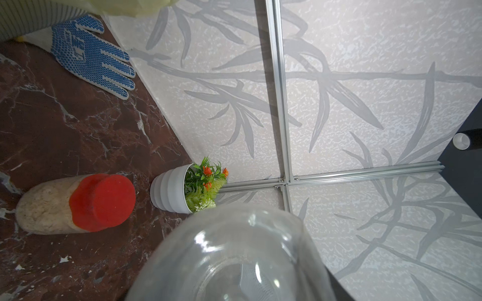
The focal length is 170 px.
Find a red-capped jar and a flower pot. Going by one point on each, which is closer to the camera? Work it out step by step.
Red-capped jar: at (89, 203), depth ≈ 20.0 cm
Flower pot: at (168, 199), depth ≈ 42.8 cm
Comparison: 20.0 < 42.8
Closer: red-capped jar
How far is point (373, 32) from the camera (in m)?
0.405
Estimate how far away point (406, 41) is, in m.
0.410
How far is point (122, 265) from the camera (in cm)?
35.9
